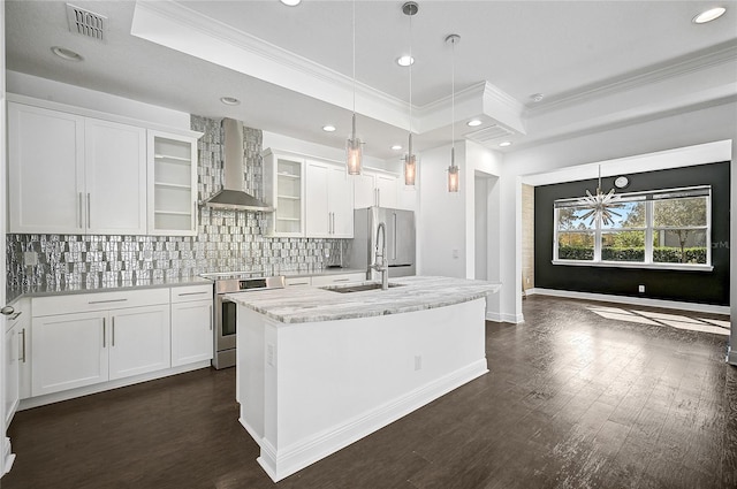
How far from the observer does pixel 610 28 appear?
115 inches

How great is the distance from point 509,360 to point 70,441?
3849 mm

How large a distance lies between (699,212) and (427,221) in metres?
5.57

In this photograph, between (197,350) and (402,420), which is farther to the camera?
(197,350)

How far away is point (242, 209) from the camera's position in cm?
438

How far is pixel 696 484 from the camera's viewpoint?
183 centimetres

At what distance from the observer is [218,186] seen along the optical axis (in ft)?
13.8

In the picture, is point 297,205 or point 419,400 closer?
point 419,400

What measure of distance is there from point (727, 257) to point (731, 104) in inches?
162

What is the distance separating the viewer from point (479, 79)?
3824 millimetres

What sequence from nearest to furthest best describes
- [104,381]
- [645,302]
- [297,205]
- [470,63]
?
[104,381] < [470,63] < [297,205] < [645,302]

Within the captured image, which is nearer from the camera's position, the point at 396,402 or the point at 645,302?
the point at 396,402

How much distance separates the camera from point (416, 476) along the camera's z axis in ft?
6.18

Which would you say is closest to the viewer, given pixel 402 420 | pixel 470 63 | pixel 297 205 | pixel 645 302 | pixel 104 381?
pixel 402 420

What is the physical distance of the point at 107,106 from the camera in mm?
3473

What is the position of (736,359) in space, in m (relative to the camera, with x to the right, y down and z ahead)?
(3.89, 1.22, 3.62)

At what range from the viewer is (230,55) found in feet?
9.70

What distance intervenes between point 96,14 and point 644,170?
8.95 metres

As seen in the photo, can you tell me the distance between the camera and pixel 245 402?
7.75 ft

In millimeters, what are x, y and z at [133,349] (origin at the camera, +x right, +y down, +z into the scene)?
(-2107, 938, 3062)

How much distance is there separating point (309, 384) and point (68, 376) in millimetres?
2204

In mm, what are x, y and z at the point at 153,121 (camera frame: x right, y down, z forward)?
(-2342, -1344, 3732)

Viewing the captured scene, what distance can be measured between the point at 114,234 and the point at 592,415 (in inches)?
173
